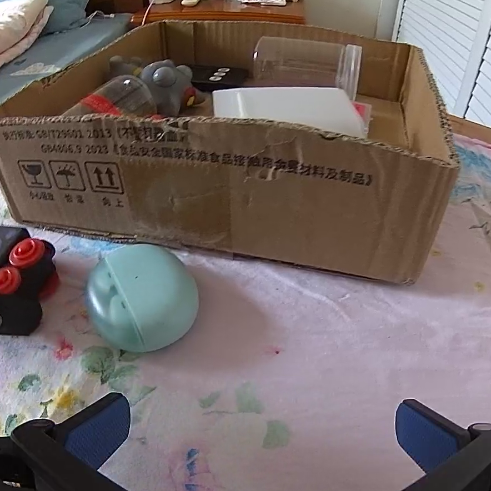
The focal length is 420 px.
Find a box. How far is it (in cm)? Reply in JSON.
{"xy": [223, 190], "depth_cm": 18.3}
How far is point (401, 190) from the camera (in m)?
0.162
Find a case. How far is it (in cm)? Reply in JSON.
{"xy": [143, 298], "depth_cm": 17.3}
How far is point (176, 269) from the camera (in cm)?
18.8
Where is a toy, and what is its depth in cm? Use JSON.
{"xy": [12, 267], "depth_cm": 17.4}
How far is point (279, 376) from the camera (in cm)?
17.7
